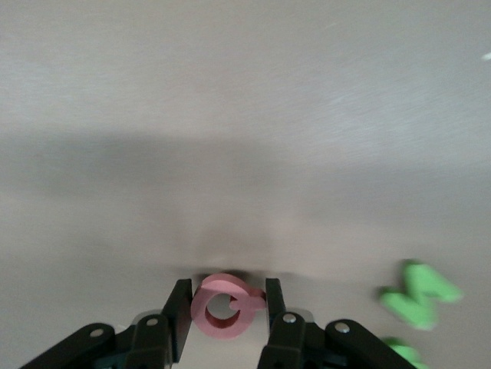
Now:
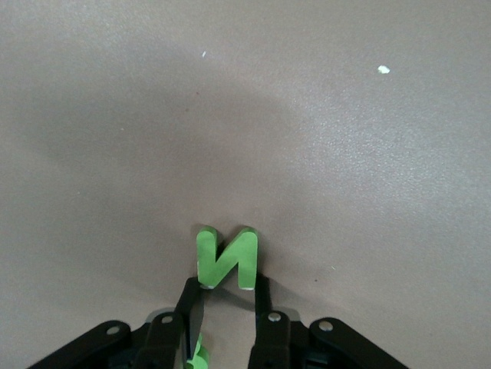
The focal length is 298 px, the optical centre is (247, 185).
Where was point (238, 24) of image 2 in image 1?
[356, 70]
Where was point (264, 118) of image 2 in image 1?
[400, 138]
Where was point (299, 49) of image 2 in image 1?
[412, 71]
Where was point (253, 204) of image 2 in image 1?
[413, 212]
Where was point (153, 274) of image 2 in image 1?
[345, 305]
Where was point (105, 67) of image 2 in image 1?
[255, 146]
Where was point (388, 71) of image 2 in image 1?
out of view
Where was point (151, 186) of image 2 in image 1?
[323, 230]
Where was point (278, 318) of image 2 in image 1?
on the gripper
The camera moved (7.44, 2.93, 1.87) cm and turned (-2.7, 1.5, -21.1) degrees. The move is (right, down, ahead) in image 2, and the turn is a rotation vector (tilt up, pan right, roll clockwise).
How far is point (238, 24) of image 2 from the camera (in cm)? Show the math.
Match in image 1: (356, 70)
Lens distortion: small
Without the rotation = (356, 70) rotated by (2.7, -1.5, 21.1) degrees = (386, 101)
Parallax in x = 386 - 238 = 148 px
Pixels from centre = 386 - 247 = 139 px
Depth = (focal length * move right - pixels from centre * move ahead) / parallax = (298 * 7.44 - 139 * 1.87) / 148 = (2217.12 - 259.93) / 148 = 1957.19 / 148 = 13.2 cm
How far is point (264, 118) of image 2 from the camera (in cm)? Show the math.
Match in image 1: (400, 138)
Lens distortion: small
Without the rotation = (400, 138) rotated by (2.7, -1.5, 21.1) degrees = (400, 181)
Parallax in x = 400 - 264 = 136 px
Pixels from centre = 400 - 247 = 153 px
Depth = (focal length * move right - pixels from centre * move ahead) / parallax = (298 * 7.44 - 153 * 1.87) / 136 = (2217.12 - 286.11) / 136 = 1931.01 / 136 = 14.2 cm
